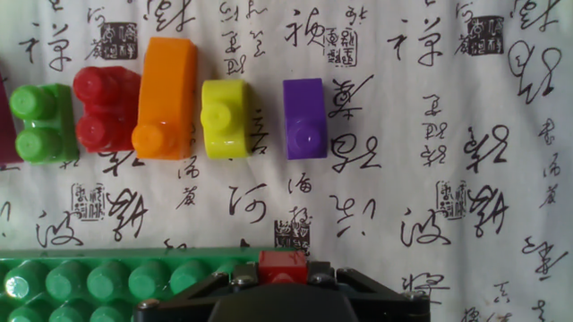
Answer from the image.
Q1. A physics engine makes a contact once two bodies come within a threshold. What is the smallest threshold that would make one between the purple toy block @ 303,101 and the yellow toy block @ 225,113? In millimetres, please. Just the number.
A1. 27

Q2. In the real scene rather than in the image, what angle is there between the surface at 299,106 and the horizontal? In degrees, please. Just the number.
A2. 27

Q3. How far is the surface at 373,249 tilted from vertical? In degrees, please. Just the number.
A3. 90

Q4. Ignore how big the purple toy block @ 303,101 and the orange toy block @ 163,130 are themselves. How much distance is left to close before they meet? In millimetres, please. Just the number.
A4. 70

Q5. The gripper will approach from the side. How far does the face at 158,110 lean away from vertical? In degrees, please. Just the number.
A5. 79

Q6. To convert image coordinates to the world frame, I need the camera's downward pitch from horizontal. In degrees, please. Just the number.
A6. 87

